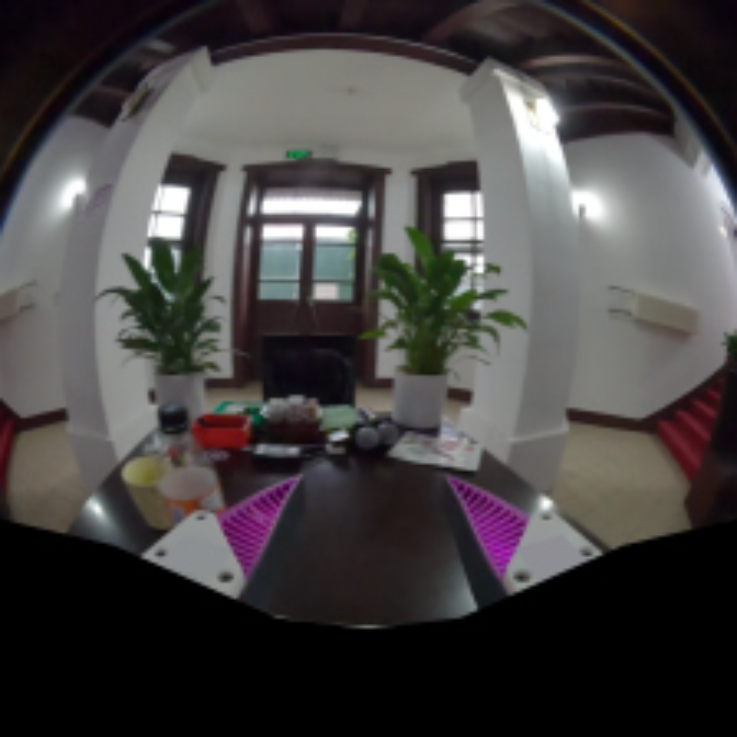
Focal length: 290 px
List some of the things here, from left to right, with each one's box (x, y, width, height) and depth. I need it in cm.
- potted green plant: [95, 237, 129, 181], 58.5 cm
- white plant pot: [155, 372, 52, 49], 64.2 cm
- clear plastic bottle: [158, 405, 66, 118], 24.2 cm
- red plastic box: [191, 415, 59, 32], 57.8 cm
- black chair: [263, 345, 92, 60], 118.1 cm
- potted green plant: [362, 227, 164, 201], 80.9 cm
- magazine: [388, 428, 92, 42], 64.9 cm
- white plant pot: [392, 368, 55, 63], 77.8 cm

